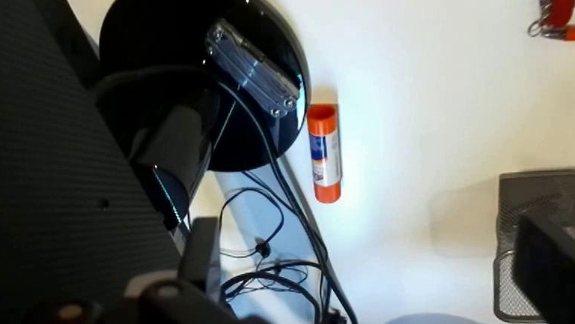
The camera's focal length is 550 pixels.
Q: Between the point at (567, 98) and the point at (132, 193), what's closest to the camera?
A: the point at (132, 193)
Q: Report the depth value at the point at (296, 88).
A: 46.3 centimetres
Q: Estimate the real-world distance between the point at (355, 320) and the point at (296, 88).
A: 36.6 centimetres
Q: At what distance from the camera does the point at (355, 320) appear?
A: 70.4 centimetres
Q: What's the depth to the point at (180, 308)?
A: 10.8 centimetres
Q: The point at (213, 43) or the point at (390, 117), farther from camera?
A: the point at (390, 117)
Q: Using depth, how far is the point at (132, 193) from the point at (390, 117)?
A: 25.4 centimetres
